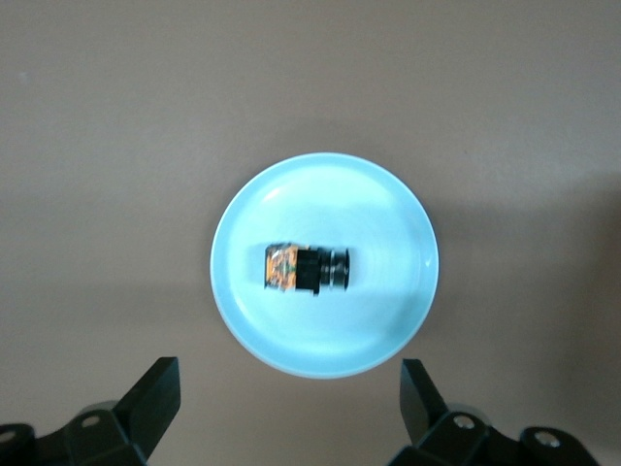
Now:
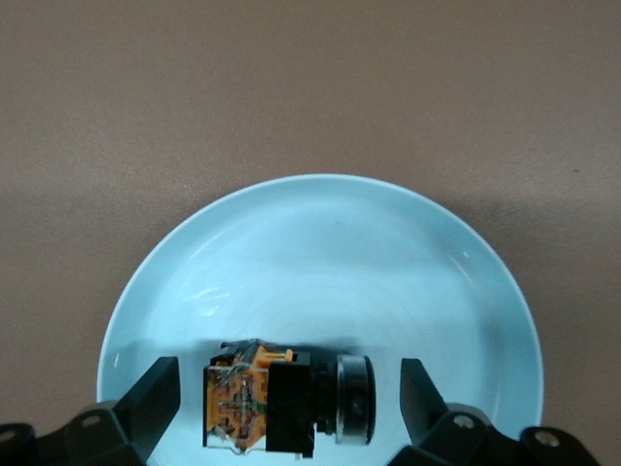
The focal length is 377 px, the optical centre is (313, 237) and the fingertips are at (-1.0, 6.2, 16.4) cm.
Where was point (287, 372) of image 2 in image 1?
[306, 253]
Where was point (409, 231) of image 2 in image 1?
[371, 184]
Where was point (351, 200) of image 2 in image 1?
[341, 167]
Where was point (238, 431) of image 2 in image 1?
[281, 281]
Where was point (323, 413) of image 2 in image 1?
[323, 272]
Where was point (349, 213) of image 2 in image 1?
[339, 174]
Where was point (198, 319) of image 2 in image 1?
[259, 231]
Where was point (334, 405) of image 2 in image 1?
[329, 269]
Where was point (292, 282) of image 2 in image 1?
[309, 211]
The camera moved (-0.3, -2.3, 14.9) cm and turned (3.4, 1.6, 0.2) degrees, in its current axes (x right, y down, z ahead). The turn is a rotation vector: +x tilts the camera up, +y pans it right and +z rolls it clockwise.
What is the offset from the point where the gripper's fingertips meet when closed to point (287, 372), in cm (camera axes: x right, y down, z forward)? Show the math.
Match in image 1: (306, 253)
Lens distortion: small
Corrected for the turn = (306, 253) rotated by (-3.4, -1.6, -0.2) degrees = (295, 276)
Shift in y = 276 − 372 = -96 px
Pixels from centre = 276 − 237 = 39 px
Depth = (focal length × move down − pixels from centre × move ahead) ÷ shift = (377 × (-2.3) − 39 × 14.9) ÷ (-96) = (-867.1 − 581.1) ÷ (-96) = -1448.2 ÷ (-96) = 15.1 cm
Right of the camera = (x − centre x) × depth ÷ focal length = (287 − 313) × 15.1 ÷ 377 = -1.0 cm
Down from the camera = (y − centre y) × depth ÷ focal length = (372 − 237) × 15.1 ÷ 377 = 5.4 cm
From the fingertips = (right, down, depth) − fingertips = (-1.0, 5.4, 15.1) − (-1.0, 6.2, 16.4) = (0.0, -0.8, -1.3) cm
Between the fingers? yes
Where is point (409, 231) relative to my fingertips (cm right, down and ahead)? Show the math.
Match in image 1: (371, 184)
Lens distortion: small
Corrected for the turn = (371, 184) rotated by (-3.4, -1.6, -0.2) degrees = (360, 207)
Shift in x = 360 − 409 = -49 px
Pixels from centre = 360 − 313 = 47 px
Depth = (focal length × move right − pixels from centre × move ahead) ÷ shift = (377 × (-0.3) − 47 × 14.9) ÷ (-49) = (-113.1 − 700.3) ÷ (-49) = -813.4 ÷ (-49) = 16.6 cm
Right of the camera = (x − centre x) × depth ÷ focal length = (409 − 313) × 16.6 ÷ 377 = 4.2 cm
Down from the camera = (y − centre y) × depth ÷ focal length = (231 − 237) × 16.6 ÷ 377 = -0.3 cm
From the fingertips = (right, down, depth) − fingertips = (4.2, -0.3, 16.6) − (-1.0, 6.2, 16.4) = (5.2, -6.5, 0.2) cm
Between the fingers? no
